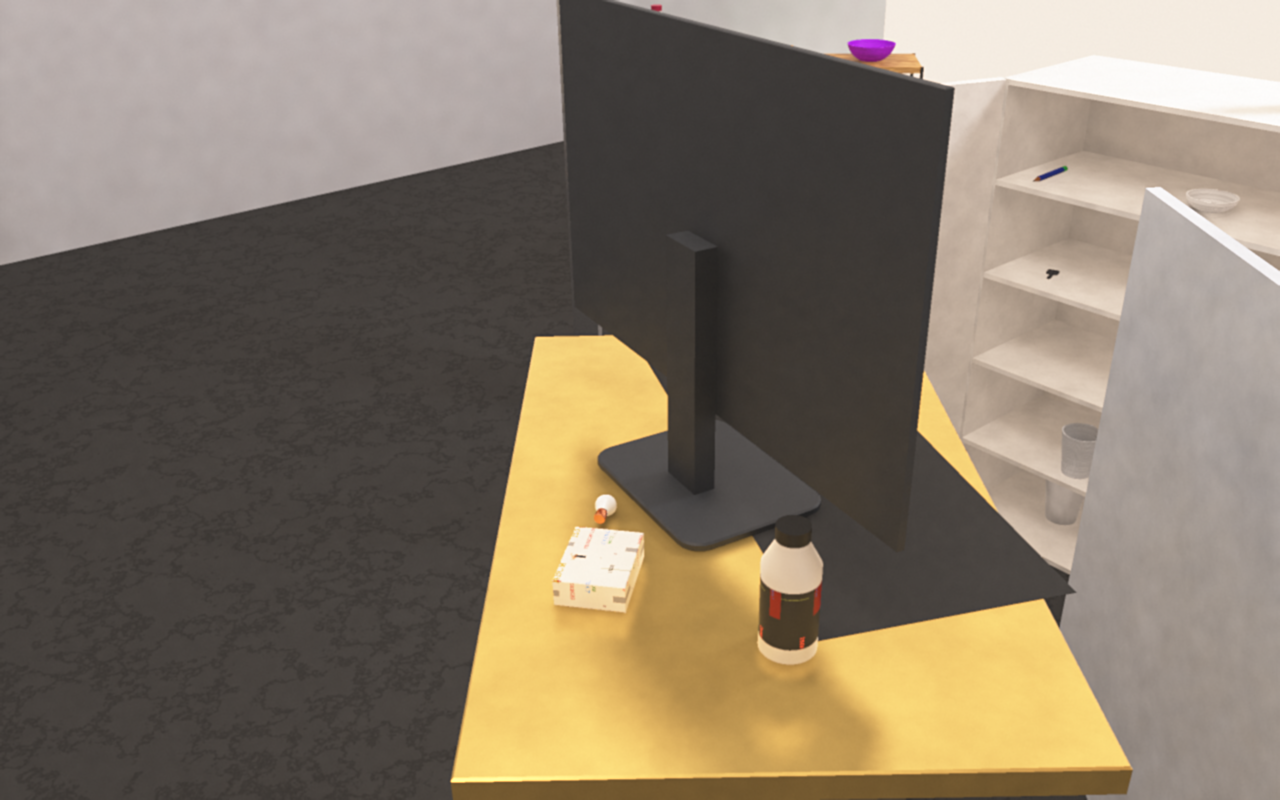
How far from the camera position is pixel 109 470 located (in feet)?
8.699

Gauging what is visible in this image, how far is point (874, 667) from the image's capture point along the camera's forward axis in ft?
3.101

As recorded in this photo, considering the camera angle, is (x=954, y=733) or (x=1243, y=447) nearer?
(x=954, y=733)

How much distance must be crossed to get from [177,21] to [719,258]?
3636mm

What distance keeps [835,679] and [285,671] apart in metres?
1.367

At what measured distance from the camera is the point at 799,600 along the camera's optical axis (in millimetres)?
919

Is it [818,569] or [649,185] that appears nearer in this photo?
[818,569]

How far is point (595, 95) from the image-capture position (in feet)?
3.966

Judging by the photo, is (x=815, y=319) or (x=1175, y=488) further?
(x=1175, y=488)

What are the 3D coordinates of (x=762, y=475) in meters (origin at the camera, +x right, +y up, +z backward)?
(0.132, -0.081, -1.203)

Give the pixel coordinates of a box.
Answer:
(599, 569)

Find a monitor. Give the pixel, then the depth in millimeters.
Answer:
(755, 264), 1008 millimeters

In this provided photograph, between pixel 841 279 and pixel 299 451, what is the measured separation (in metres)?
2.079

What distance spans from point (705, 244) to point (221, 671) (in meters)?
1.408

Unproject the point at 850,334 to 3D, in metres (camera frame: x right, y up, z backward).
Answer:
(0.171, 0.053, -0.907)

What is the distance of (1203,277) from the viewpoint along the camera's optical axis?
1329 millimetres

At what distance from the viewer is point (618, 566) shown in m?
1.032

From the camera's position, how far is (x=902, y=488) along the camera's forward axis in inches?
35.25

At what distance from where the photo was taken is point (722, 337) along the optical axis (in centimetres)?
109.2
